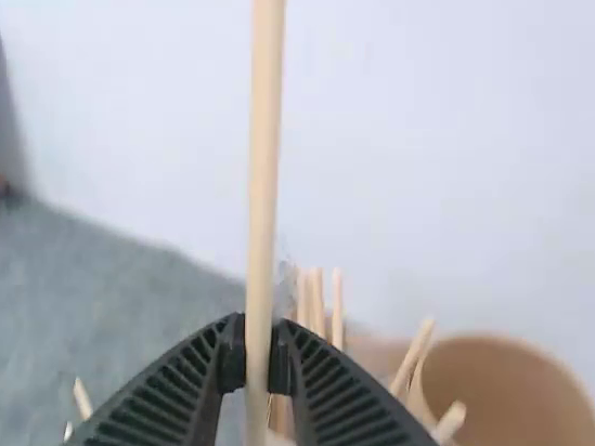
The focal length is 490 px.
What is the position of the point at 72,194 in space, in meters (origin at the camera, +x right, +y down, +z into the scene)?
(-0.255, -0.032, 0.554)

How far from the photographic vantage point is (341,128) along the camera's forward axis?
0.389 metres

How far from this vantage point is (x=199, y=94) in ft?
1.385

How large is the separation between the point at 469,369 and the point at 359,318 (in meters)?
0.237

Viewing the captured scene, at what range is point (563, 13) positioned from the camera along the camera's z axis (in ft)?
0.963

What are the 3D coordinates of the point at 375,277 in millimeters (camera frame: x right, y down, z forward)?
(74, 52, 460)

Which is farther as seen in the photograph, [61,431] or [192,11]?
[192,11]

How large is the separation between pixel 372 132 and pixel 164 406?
1.047 ft

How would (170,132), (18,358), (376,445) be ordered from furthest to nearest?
(170,132) → (18,358) → (376,445)

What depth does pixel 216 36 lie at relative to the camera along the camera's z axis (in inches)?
15.17

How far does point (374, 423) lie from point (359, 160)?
325 mm

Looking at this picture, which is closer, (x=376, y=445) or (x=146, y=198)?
(x=376, y=445)

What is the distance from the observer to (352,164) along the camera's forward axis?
0.403 m

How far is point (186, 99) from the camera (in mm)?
429

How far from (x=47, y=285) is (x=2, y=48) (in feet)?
0.783

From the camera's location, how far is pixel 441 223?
1.321 ft

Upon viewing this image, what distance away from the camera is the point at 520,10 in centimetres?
30.1

